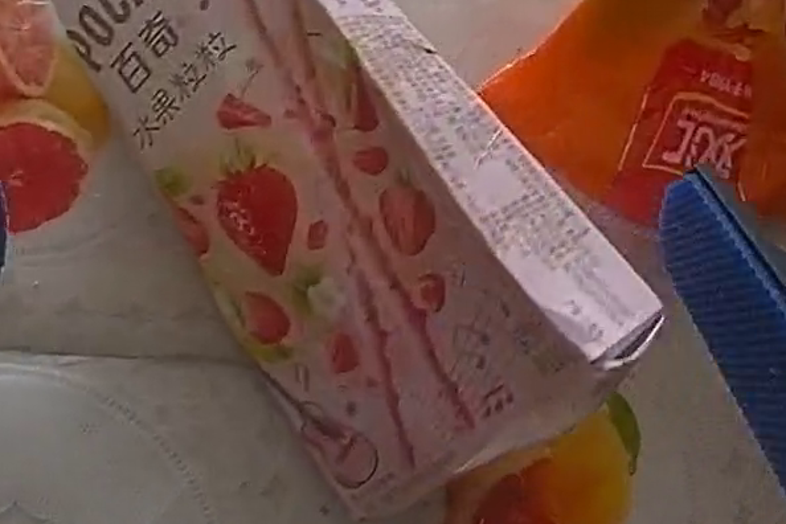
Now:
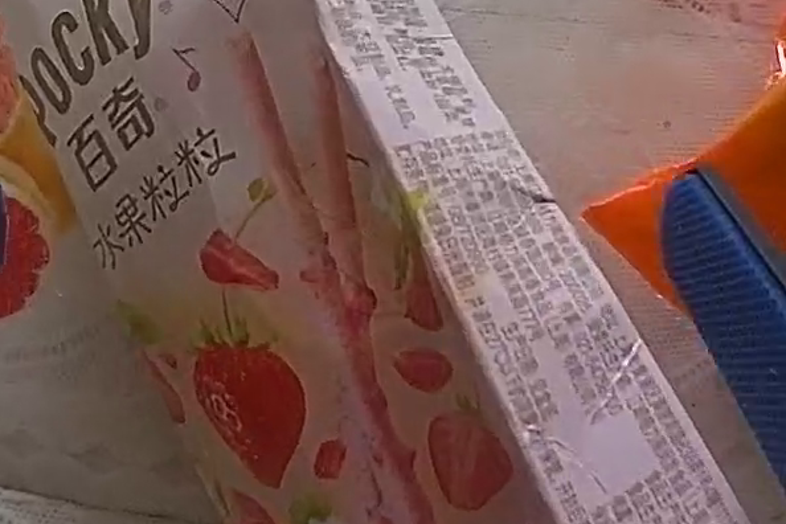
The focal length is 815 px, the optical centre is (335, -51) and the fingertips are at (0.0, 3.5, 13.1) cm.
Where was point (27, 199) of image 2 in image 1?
[66, 130]
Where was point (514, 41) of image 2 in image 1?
out of view
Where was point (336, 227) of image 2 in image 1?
[304, 80]
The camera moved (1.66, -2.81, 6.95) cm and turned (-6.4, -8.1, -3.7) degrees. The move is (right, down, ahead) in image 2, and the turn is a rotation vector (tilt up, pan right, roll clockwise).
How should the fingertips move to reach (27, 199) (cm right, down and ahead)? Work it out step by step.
Match in image 1: (66, 130)
Lens distortion: significant, but it mostly cancels in the depth
Corrected for the turn = (66, 130) rotated by (6.4, 8.1, 3.7) degrees = (185, 19)
Parallax in y = 19 − 199 = -180 px
Pixels from centre = 19 − (-51) = 70 px
Depth = (focal length × move down − pixels from centre × move ahead) ÷ parallax = (815 × (-2.81) − 70 × 6.95) ÷ (-180) = (-2290.15 − 486.5) ÷ (-180) = -2776.65 ÷ (-180) = 15.4 cm
Right of the camera ≈ -6.4 cm
Down from the camera ≈ 5.2 cm
From the fingertips = (right, down, depth) − fingertips = (-6.4, 5.2, 15.4) − (0.0, 3.5, 13.1) = (-6.4, 1.7, 2.3) cm
Would closing now pinch that exact spot? no
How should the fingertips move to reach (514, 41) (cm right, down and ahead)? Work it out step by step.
Match in image 1: out of view, so can't triangulate
Depth ≈ 16.4 cm
Right of the camera = (x − centre x) × depth ÷ focal length = (514 − 335) × 16.4 ÷ 815 = 3.6 cm
Down from the camera = (y − centre y) × depth ÷ focal length = (41 − (-51)) × 16.4 ÷ 815 = 1.9 cm
From the fingertips = (right, down, depth) − fingertips = (3.6, 1.9, 16.4) − (0.0, 3.5, 13.1) = (3.6, -1.6, 3.3) cm
Would closing now pinch that exact spot? no
